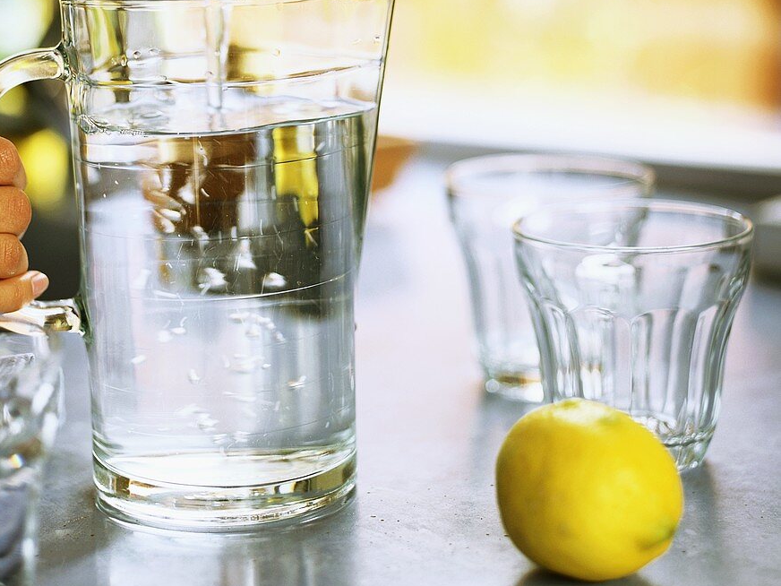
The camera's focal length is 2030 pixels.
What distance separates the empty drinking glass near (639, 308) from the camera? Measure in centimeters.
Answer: 76.6 cm
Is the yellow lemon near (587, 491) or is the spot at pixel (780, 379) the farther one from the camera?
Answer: The spot at pixel (780, 379)
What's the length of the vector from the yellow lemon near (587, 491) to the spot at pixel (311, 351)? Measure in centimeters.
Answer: 10.9 cm
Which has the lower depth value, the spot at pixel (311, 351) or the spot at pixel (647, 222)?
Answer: The spot at pixel (311, 351)
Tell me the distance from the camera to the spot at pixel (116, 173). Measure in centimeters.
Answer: 69.5 cm
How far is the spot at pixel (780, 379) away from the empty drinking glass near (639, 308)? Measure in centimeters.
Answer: 15.4 cm
